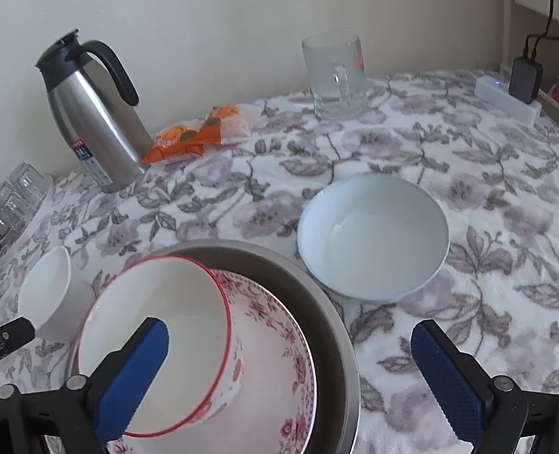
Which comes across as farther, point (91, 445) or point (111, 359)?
point (111, 359)

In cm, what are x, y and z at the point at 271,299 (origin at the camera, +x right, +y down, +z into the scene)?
(-0.5, 4.7, 18.6)

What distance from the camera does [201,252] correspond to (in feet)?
0.750

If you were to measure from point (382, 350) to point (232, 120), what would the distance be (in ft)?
1.130

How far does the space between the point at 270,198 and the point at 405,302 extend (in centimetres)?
18.3

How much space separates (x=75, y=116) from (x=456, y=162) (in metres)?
0.522

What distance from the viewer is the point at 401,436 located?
0.150m

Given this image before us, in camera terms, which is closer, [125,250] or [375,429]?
[375,429]

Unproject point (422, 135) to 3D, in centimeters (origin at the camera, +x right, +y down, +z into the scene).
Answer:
(18.0, -11.7, 32.7)

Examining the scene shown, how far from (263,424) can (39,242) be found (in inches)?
21.36

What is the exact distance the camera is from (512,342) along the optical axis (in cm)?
16.3

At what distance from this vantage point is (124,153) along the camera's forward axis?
1.344 feet

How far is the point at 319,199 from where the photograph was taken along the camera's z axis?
237mm

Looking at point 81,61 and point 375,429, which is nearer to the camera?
point 375,429

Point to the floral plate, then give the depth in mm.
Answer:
(277, 413), 158 mm

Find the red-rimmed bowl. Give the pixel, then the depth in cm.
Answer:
[191,335], 20.3 cm

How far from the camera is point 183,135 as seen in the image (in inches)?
16.21

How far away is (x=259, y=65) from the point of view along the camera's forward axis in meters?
0.481

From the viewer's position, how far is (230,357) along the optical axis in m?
0.137
